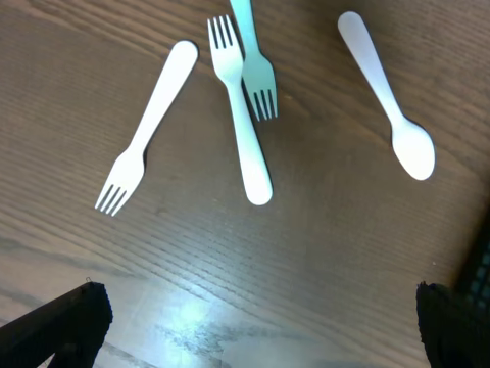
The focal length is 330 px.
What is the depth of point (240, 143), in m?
0.29
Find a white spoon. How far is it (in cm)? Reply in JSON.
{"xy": [410, 138], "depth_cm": 28.6}
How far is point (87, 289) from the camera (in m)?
0.09
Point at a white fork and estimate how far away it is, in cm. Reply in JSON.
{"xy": [125, 178], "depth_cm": 28.4}
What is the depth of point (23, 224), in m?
0.28
